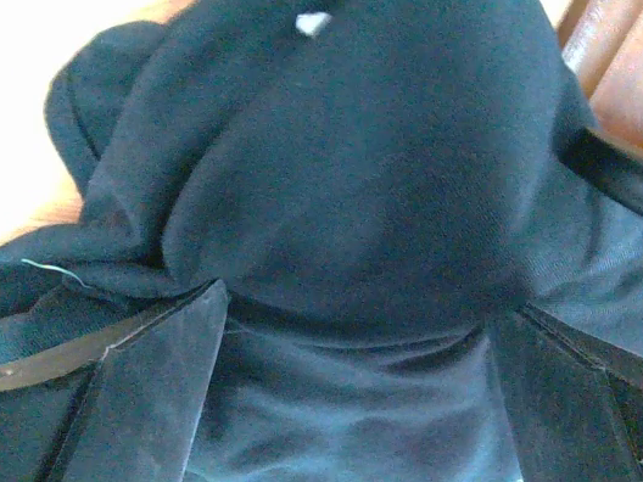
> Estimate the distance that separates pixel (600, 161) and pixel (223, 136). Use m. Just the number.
0.083
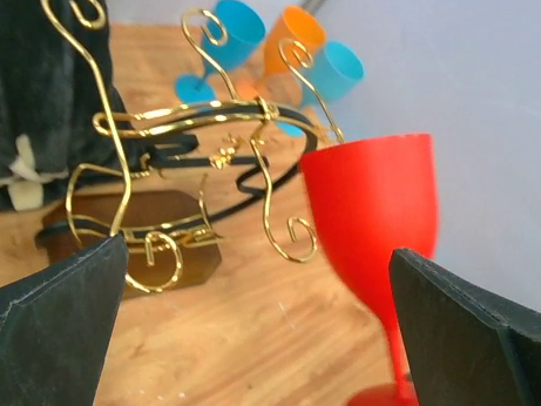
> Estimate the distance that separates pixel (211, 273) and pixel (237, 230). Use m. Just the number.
0.086
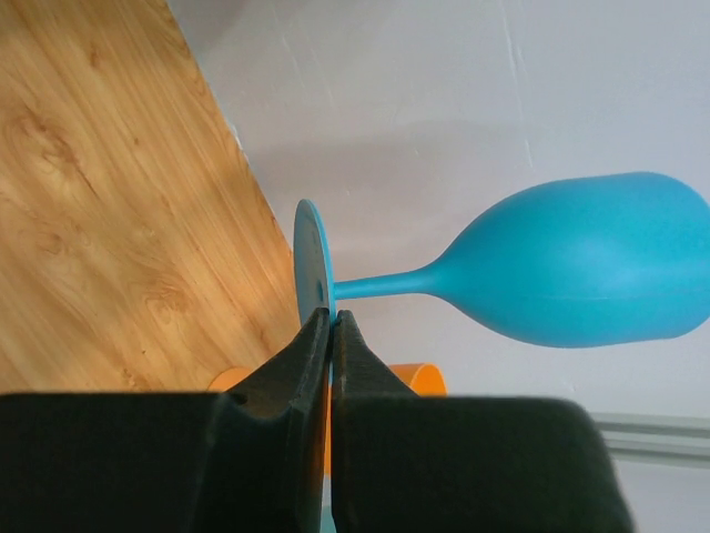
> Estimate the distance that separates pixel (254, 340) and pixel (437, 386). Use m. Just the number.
0.167
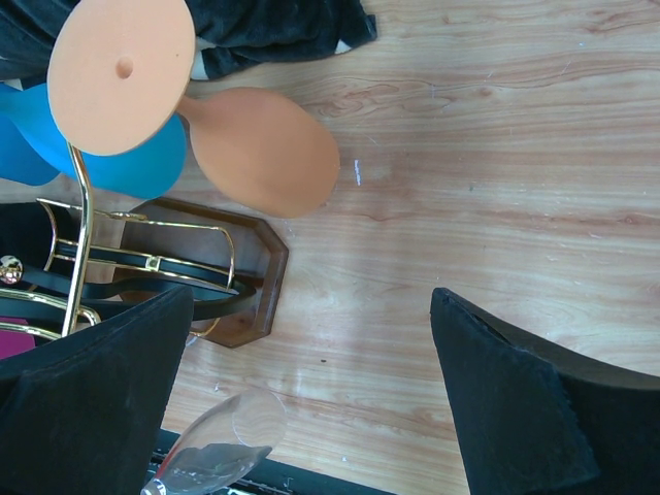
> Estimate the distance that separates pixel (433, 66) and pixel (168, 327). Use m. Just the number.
0.355
